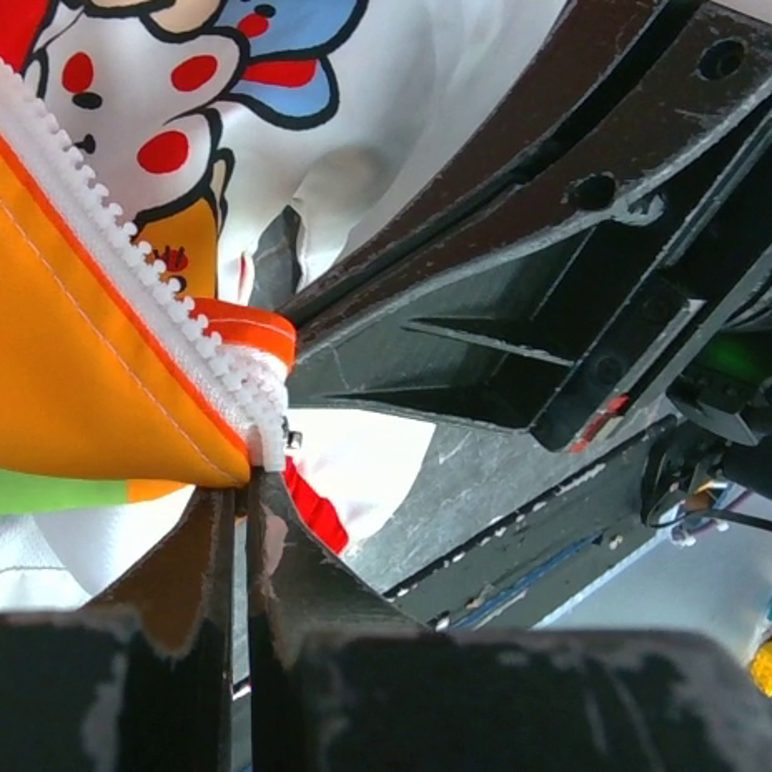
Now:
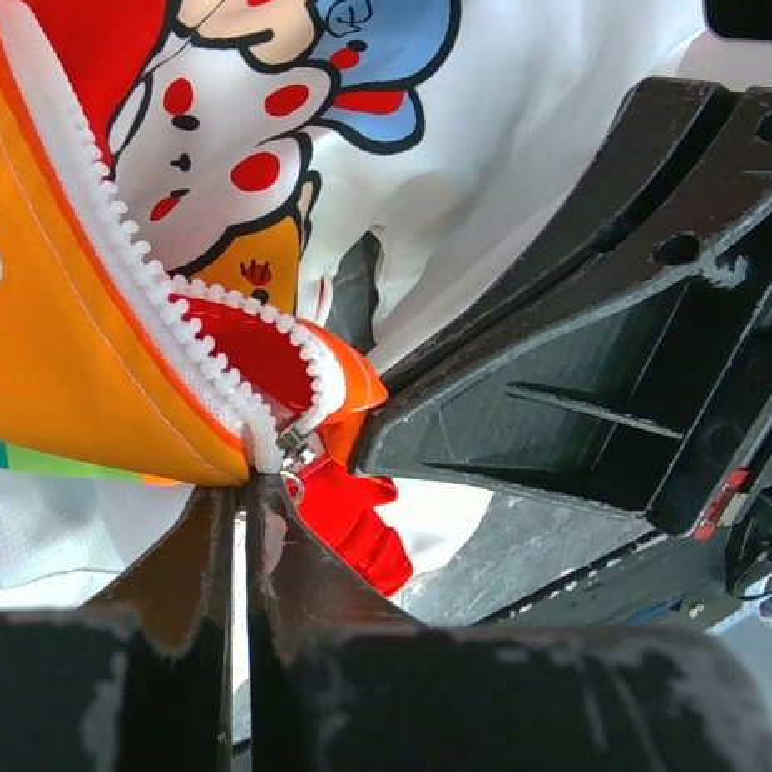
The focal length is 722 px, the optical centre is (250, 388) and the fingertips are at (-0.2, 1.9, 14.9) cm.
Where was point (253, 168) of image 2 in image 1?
[161, 149]
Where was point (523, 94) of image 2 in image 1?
[438, 57]
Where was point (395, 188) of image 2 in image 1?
[311, 163]
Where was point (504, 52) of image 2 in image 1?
[419, 12]
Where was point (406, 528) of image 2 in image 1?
[340, 498]
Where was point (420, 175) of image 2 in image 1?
[337, 148]
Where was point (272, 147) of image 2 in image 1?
[179, 124]
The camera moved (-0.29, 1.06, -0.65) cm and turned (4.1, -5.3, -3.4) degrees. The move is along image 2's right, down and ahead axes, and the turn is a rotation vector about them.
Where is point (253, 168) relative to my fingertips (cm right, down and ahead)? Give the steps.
Match in image 1: (161, 149)
Lens distortion: small
Corrected for the turn = (161, 149) rotated by (-4.1, 5.3, 3.4) degrees = (242, 204)
Disparity in y = 204 - 168 = 36 px
Pixels from centre = 204 - 388 = -184 px
Depth = (focal length · move down - pixels from centre · move ahead) / disparity = (722 · 1.06 - (-184) · (-0.65)) / 36 = (765.32 - 119.6) / 36 = 645.72 / 36 = 17.9 cm
Right of the camera = (x - centre x) · depth / focal length = (253 - 250) · 17.9 / 722 = 0.1 cm
Down from the camera = (y - centre y) · depth / focal length = (168 - 388) · 17.9 / 722 = -5.5 cm
Offset = (right, down, depth) - fingertips = (0.1, -5.5, 17.9) - (-0.2, 1.9, 14.9) = (0.3, -7.4, 3.0) cm
Would closing now pinch that exact spot? no
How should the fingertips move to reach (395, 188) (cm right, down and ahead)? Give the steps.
Match in image 1: (311, 163)
Lens distortion: small
Corrected for the turn = (311, 163) rotated by (-4.1, 5.3, 3.4) degrees = (389, 222)
Disparity in y = 222 - 188 = 34 px
Pixels from centre = 222 - 388 = -166 px
Depth = (focal length · move down - pixels from centre · move ahead) / disparity = (722 · 1.06 - (-166) · (-0.65)) / 34 = (765.32 - 107.9) / 34 = 657.42 / 34 = 19.3 cm
Right of the camera = (x - centre x) · depth / focal length = (395 - 250) · 19.3 / 722 = 3.9 cm
Down from the camera = (y - centre y) · depth / focal length = (188 - 388) · 19.3 / 722 = -5.3 cm
Offset = (right, down, depth) - fingertips = (3.9, -5.3, 19.3) - (-0.2, 1.9, 14.9) = (4.1, -7.2, 4.4) cm
Would closing now pinch that exact spot? no
